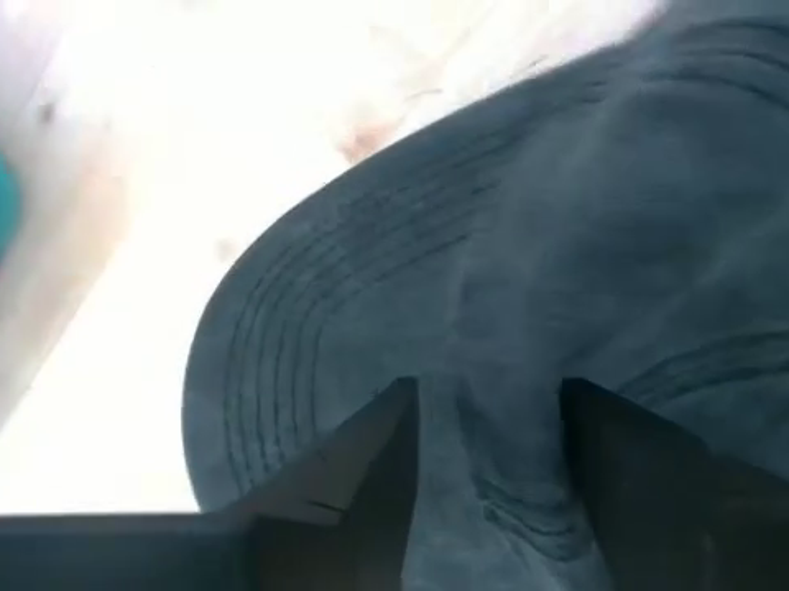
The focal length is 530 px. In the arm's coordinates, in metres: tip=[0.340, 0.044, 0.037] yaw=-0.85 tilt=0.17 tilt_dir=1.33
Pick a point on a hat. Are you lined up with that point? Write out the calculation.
Hat: at (658, 230)
Where the gripper would land: (484, 370)
Gap right in the picture ≈ 0.039 m
Gap up in the picture ≈ 0.032 m
Picture right, in the arm's axes = (cos(yaw), sin(yaw)) = (cos(-0.85), sin(-0.85)) = (0.660, -0.751)
Picture up, in the arm's axes = (-sin(yaw), cos(yaw)) = (0.751, 0.660)
Move = gap right · picture right + gap up · picture up = 0.039 · (0.660, -0.751) + 0.032 · (0.751, 0.660) = (0.050, -0.008) m
New position = tip + move = (0.340, 0.044) + (0.050, -0.008) = (0.390, 0.036) m
Length of the move = √(0.050² + (-0.008)²) = 0.051 m
Lined up (within 0.02 m)? 0.051 ≥ 0.02, so no
